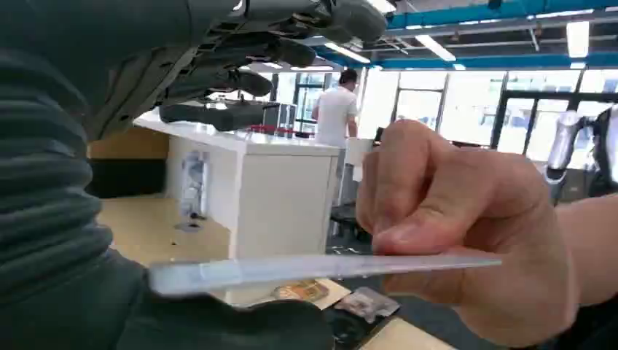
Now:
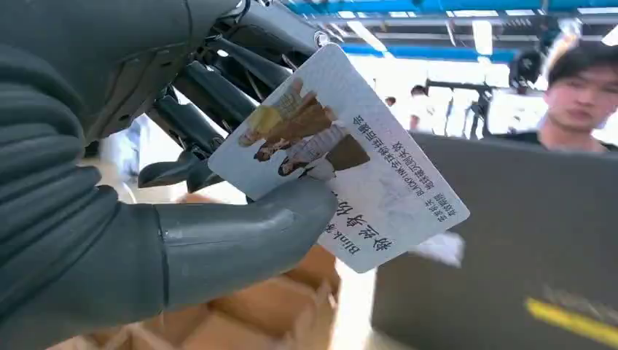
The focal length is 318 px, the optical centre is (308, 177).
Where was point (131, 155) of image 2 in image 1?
[188, 194]
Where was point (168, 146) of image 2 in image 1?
[225, 187]
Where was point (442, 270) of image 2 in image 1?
out of view
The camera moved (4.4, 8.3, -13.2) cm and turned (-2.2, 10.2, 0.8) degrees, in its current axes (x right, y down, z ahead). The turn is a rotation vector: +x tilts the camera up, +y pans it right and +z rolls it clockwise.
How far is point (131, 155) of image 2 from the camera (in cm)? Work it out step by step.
Match in image 1: (188, 194)
Lens distortion: small
With the camera's turn undone = (188, 194) rotated by (2.2, -10.2, -0.8) degrees = (118, 185)
Shift in y = 185 - 155 = 30 px
Pixels from centre = 185 - 177 = 8 px
Depth = (focal length · move down - pixels from centre · move ahead) / shift = (318 · 8.3 - 8 · (-13.2)) / 30 = (2639.4 - (-105.6)) / 30 = 2745 / 30 = 91.5 cm
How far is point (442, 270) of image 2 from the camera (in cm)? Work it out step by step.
Match in image 1: out of view, so can't triangulate
Depth ≈ 31.3 cm
